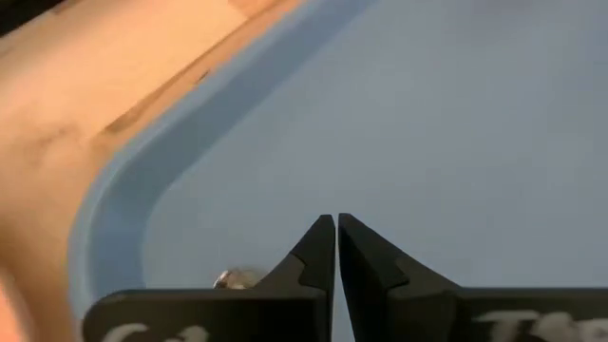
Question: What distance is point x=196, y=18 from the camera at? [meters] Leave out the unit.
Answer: 0.190

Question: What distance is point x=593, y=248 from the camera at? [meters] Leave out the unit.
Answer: 0.153

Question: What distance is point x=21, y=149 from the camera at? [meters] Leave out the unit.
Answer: 0.157

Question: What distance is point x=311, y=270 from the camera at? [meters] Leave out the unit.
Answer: 0.065

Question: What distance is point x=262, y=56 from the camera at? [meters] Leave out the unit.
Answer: 0.181

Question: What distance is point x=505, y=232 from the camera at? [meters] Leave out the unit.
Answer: 0.154

